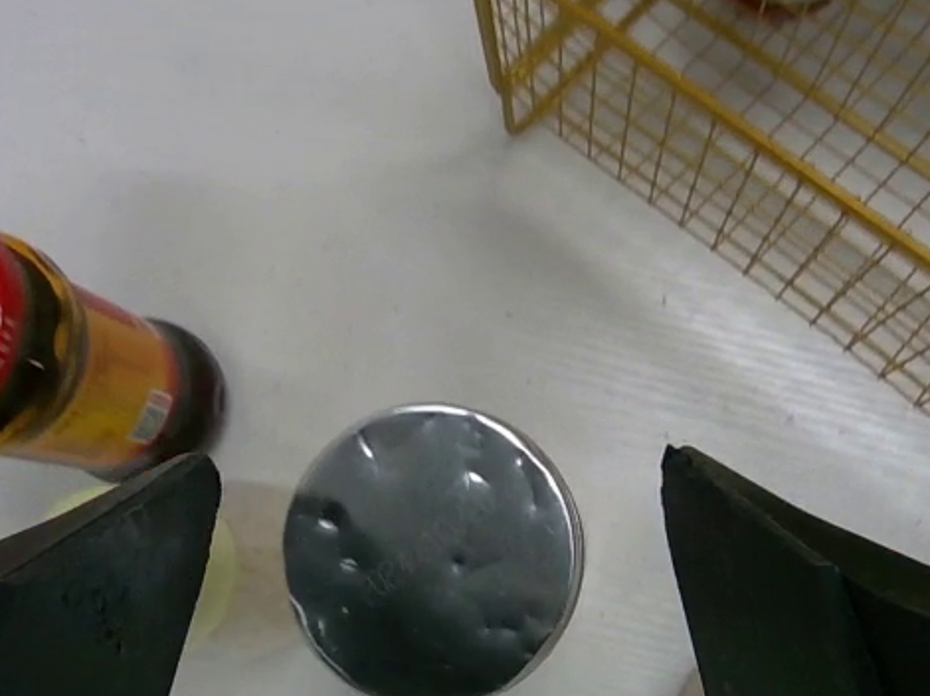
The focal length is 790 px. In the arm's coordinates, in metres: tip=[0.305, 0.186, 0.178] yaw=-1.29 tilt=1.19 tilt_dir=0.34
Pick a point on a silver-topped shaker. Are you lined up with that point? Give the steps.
Silver-topped shaker: pixel (432, 556)
Where the gripper would land if it went straight down: (448, 476)
Gap right in the picture: about -0.003 m
Gap up in the picture: about -0.016 m
Picture right, in the arm's axes = (cos(yaw), sin(yaw)) = (cos(-1.29), sin(-1.29)) = (0.277, -0.961)
Picture up, in the arm's axes = (-sin(yaw), cos(yaw)) = (0.961, 0.277)
Move = gap right * picture right + gap up * picture up = -0.003 * (0.277, -0.961) + (-0.016) * (0.961, 0.277) = (-0.016, -0.002) m
New position = tip + move = (0.305, 0.186) + (-0.016, -0.002) = (0.289, 0.184) m
Distance to move = sqrt((-0.016)^2 + (-0.002)^2) = 0.016 m
Lined up (within 0.02 m)? 0.016 < 0.02, so yes
